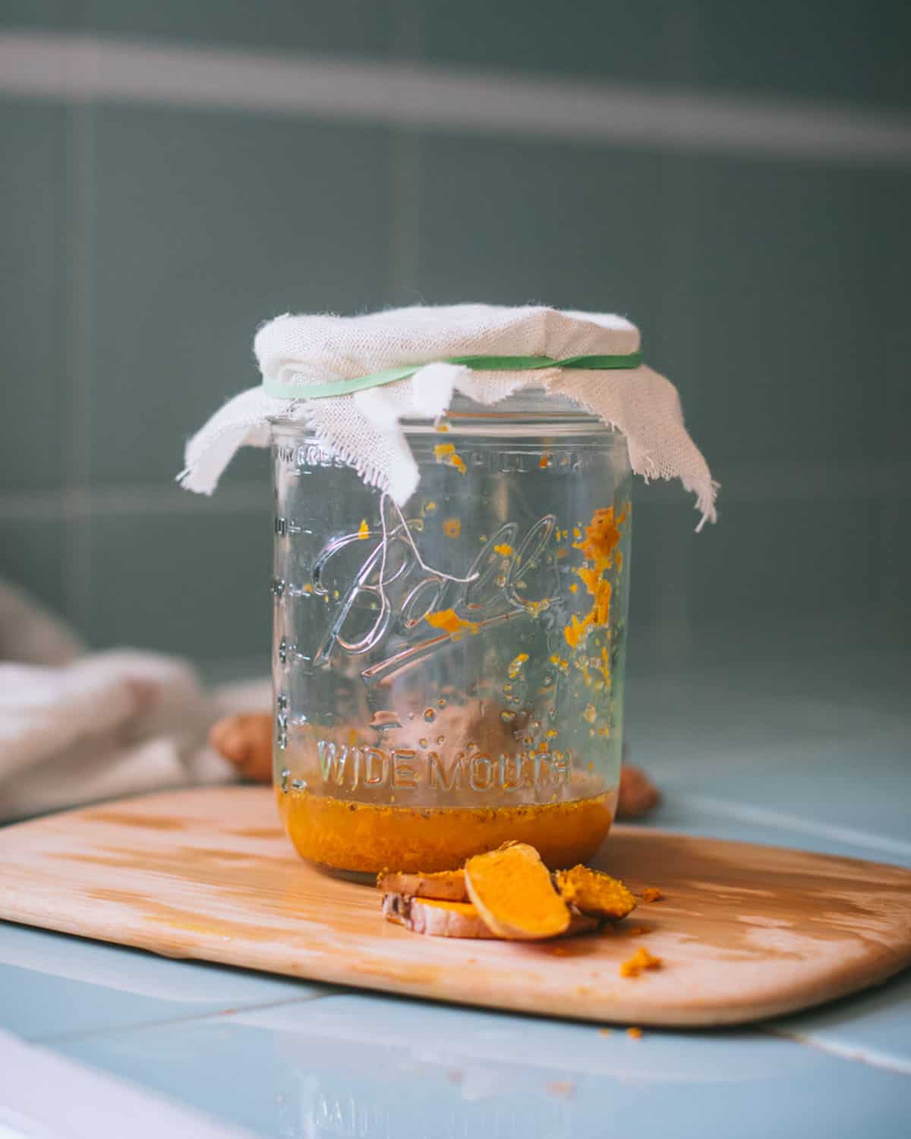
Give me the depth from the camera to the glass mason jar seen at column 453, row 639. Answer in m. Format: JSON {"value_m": 0.578}
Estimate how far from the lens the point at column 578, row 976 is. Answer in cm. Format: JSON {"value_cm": 51.7}
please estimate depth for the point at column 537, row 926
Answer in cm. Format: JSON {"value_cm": 53.2}
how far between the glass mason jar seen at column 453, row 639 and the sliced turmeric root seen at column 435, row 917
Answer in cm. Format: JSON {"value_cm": 7.2}
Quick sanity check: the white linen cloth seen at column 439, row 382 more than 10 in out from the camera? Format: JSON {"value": true}
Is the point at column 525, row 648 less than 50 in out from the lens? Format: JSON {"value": true}
